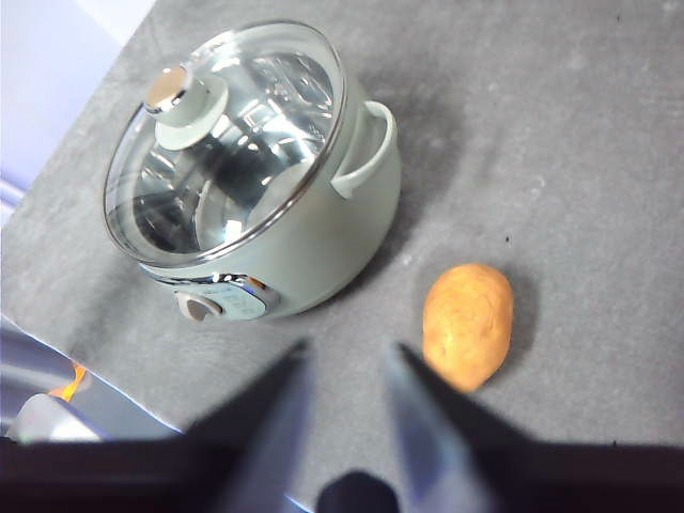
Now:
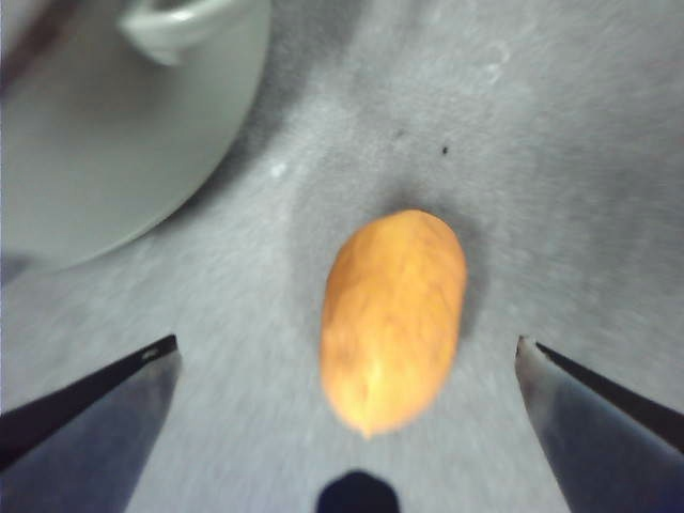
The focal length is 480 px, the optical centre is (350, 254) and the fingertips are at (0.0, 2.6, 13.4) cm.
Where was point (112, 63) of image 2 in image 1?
[324, 201]
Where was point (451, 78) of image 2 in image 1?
[509, 199]
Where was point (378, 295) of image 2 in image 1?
[449, 300]
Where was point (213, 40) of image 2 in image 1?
[367, 182]
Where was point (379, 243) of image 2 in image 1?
[451, 276]
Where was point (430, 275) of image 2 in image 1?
[479, 289]
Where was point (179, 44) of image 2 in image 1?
[352, 186]
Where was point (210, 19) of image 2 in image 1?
[366, 172]
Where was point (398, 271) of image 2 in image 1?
[460, 288]
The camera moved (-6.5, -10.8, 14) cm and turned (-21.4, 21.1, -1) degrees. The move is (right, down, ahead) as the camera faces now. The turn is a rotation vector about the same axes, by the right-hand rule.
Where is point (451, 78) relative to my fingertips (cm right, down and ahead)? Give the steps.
Match in image 1: (509, 199)
Lens distortion: small
Without the rotation = (509, 199) rotated by (21.4, -21.1, 1) degrees = (335, 8)
Disparity in x = 335 - 451 = -116 px
Pixels from centre = 335 - 350 = -15 px
Depth = (focal length * move right - pixels from centre * move ahead) / disparity = (480 * (-6.5) - (-15) * 14) / (-116) = (-3120 - (-210)) / (-116) = -2910 / (-116) = 25.1 cm
Right of the camera = (x - centre x) * depth / focal length = (451 - 350) * 25.1 / 480 = 5.3 cm
Down from the camera = (y - centre y) * depth / focal length = (78 - 254) * 25.1 / 480 = -9.2 cm
Offset = (right, down, depth) - fingertips = (5.3, -9.2, 25.1) - (0.0, 2.6, 13.4) = (5.3, -11.8, 11.7) cm
If I closed now, would that point be between the fingertips? no
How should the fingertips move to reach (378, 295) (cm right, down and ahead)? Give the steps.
Match in image 1: (449, 300)
Lens distortion: small
Without the rotation = (449, 300) rotated by (21.4, -21.1, 1) degrees = (269, 115)
Disparity in y = 115 - 295 = -180 px
Pixels from centre = 115 - 254 = -139 px
Depth = (focal length * move down - pixels from centre * move ahead) / disparity = (480 * (-10.8) - (-139) * 14) / (-180) = (-5184 - (-1946)) / (-180) = -3238 / (-180) = 18.0 cm
Right of the camera = (x - centre x) * depth / focal length = (378 - 350) * 18.0 / 480 = 1.1 cm
Down from the camera = (y - centre y) * depth / focal length = (295 - 254) * 18.0 / 480 = 1.5 cm
Offset = (right, down, depth) - fingertips = (1.1, 1.5, 18.0) - (0.0, 2.6, 13.4) = (1.1, -1.1, 4.6) cm
If I closed now, would that point be between the fingertips? no
